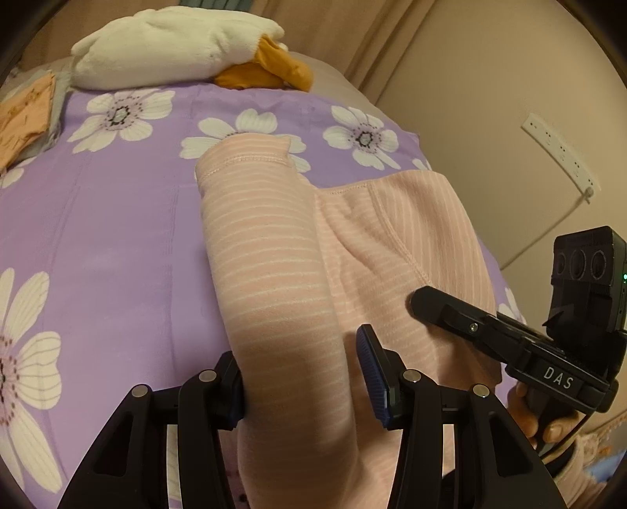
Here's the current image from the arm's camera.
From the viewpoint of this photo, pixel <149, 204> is 9 inches away.
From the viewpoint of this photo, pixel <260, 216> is 4 inches away.
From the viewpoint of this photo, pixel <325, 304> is 4 inches away.
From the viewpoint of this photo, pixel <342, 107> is 20 inches away.
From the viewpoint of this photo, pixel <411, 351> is 5 inches away.
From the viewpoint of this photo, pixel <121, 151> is 11 inches away.
